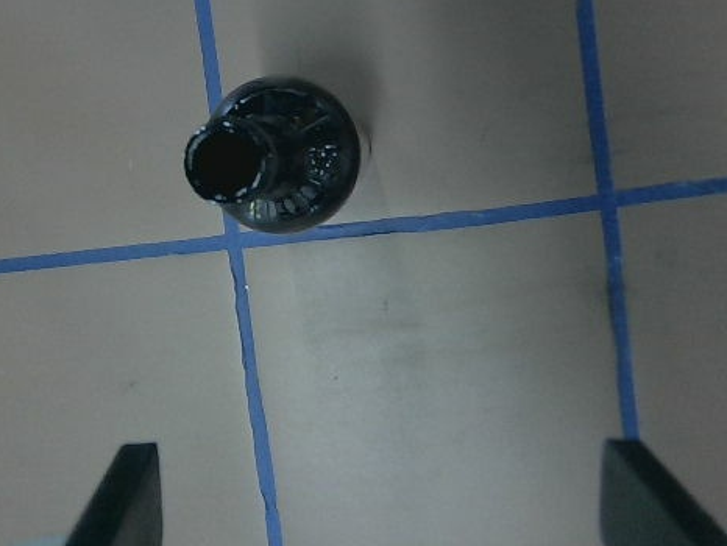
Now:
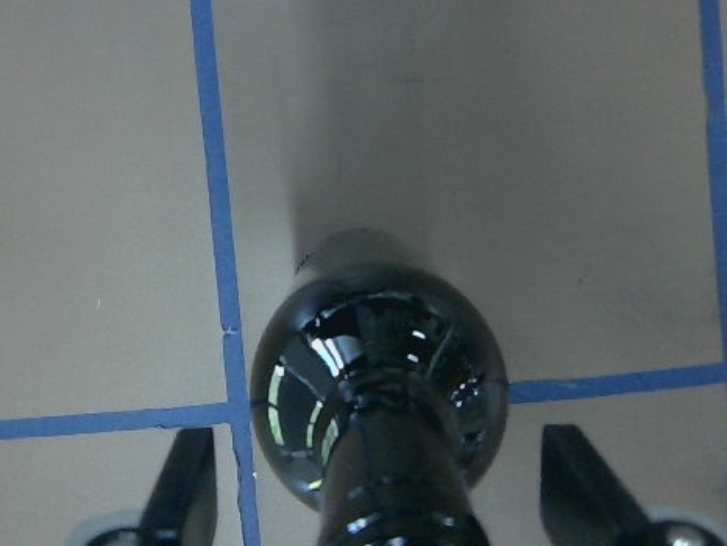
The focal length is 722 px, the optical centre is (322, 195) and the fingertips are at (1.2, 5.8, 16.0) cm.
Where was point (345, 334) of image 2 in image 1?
[253, 113]
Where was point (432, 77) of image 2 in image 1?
out of view
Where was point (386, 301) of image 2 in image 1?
[285, 93]
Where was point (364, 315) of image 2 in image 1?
[268, 99]
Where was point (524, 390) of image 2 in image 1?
[444, 219]
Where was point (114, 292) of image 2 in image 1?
[141, 156]
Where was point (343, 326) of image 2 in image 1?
[254, 109]
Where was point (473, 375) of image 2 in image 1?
[334, 143]
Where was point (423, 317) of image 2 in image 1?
[309, 106]
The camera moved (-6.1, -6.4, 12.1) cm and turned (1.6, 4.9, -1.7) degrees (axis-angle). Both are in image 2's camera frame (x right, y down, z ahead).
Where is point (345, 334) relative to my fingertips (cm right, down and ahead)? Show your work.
Same point in image 1: (253, 113)
Lens distortion: small
Without the rotation = (253, 113) rotated by (-1.6, -4.9, 1.7) degrees = (193, 130)
Parallax in y = 130 − 334 = -204 px
Pixels from centre = 130 − 195 = -65 px
Depth = (focal length × move down − pixels from centre × move ahead) ÷ parallax = (722 × (-6.4) − (-65) × 12.1) ÷ (-204) = (-4620.8 − (-786.5)) ÷ (-204) = -3834.3 ÷ (-204) = 18.8 cm
Right of the camera = (x − centre x) × depth ÷ focal length = (345 − 322) × 18.8 ÷ 722 = 0.6 cm
Down from the camera = (y − centre y) × depth ÷ focal length = (334 − 195) × 18.8 ÷ 722 = 3.6 cm
From the fingertips = (right, down, depth) − fingertips = (0.6, 3.6, 18.8) − (1.2, 5.8, 16.0) = (-0.6, -2.2, 2.8) cm
If I closed now, would that point be between the fingertips? no
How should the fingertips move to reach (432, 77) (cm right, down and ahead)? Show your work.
Same point in image 1: out of view, so can't triangulate
Depth ≈ 34.5 cm
Right of the camera = (x − centre x) × depth ÷ focal length = (432 − 322) × 34.5 ÷ 722 = 5.3 cm
Down from the camera = (y − centre y) × depth ÷ focal length = (77 − 195) × 34.5 ÷ 722 = -5.6 cm
From the fingertips = (right, down, depth) − fingertips = (5.3, -5.6, 34.5) − (1.2, 5.8, 16.0) = (4.1, -11.4, 18.5) cm
If I closed now, would that point be between the fingertips? no
